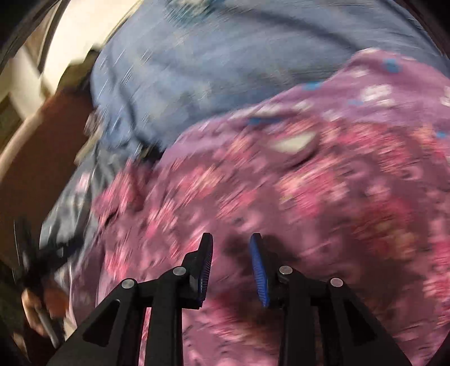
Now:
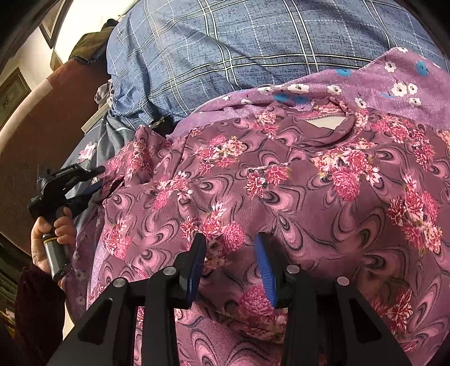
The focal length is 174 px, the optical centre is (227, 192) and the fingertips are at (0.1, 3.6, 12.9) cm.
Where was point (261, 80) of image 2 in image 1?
[238, 102]
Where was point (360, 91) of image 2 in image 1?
[330, 103]
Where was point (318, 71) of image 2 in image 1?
[289, 88]
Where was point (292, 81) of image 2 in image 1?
[264, 102]
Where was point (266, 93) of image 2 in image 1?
[239, 119]
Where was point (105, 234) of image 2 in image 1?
[107, 261]
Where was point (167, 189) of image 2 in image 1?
[156, 218]
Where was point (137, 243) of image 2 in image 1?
[134, 268]
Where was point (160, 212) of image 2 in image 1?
[152, 239]
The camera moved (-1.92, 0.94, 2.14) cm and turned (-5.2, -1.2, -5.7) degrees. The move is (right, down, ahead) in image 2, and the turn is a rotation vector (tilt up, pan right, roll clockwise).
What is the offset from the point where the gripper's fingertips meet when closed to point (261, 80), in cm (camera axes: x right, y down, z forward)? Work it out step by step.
Same point in image 1: (238, 102)
Lens distortion: too large to triangulate
Estimated depth ≈ 24.3 cm
Right of the camera ≈ 5.6 cm
Down from the camera ≈ -18.5 cm
Offset = (right, down, depth) − fingertips = (5.6, -18.5, 24.3) − (0.1, 3.6, 12.9) = (5.5, -22.1, 11.4) cm
Between the fingers? no
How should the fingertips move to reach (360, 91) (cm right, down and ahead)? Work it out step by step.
Same point in image 1: (330, 103)
Lens distortion: too large to triangulate
Estimated depth ≈ 15.1 cm
Right of the camera ≈ 17.7 cm
Down from the camera ≈ -13.4 cm
Offset = (right, down, depth) − fingertips = (17.7, -13.4, 15.1) − (0.1, 3.6, 12.9) = (17.6, -17.0, 2.2) cm
Between the fingers? no
